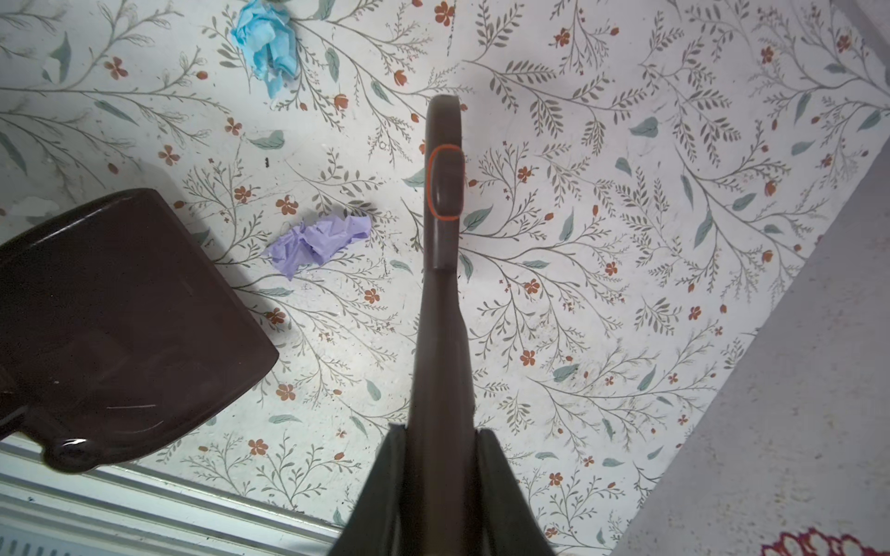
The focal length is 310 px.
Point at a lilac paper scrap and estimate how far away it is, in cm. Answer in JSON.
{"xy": [310, 244], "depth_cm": 27.0}
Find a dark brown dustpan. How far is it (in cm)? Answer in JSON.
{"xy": [134, 346], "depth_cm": 23.2}
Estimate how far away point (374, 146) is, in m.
0.27
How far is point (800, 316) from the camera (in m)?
0.41
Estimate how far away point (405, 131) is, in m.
0.28
